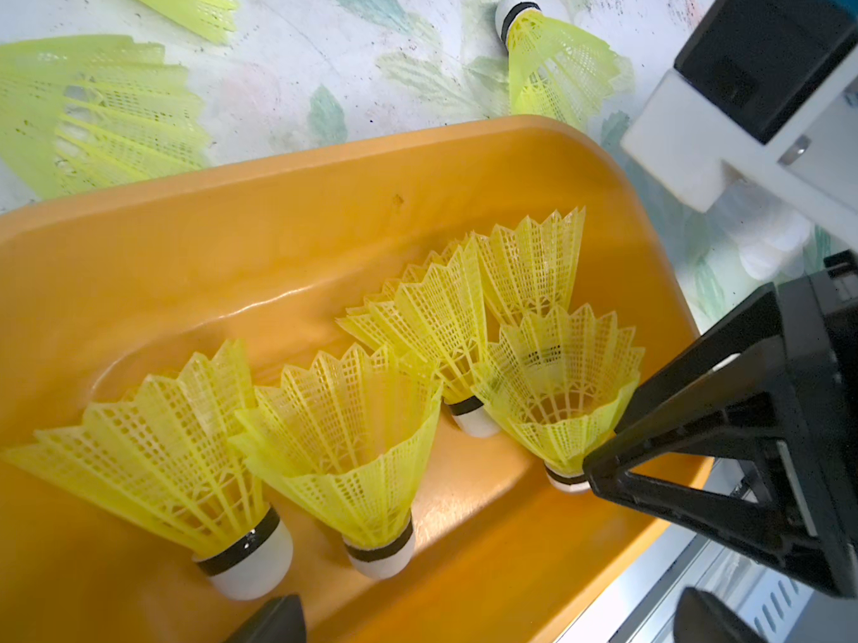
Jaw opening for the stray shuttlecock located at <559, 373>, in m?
0.06 m
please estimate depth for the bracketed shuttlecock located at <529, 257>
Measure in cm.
18 cm
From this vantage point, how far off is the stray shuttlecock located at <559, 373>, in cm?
19 cm
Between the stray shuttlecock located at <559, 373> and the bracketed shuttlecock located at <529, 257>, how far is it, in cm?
5 cm
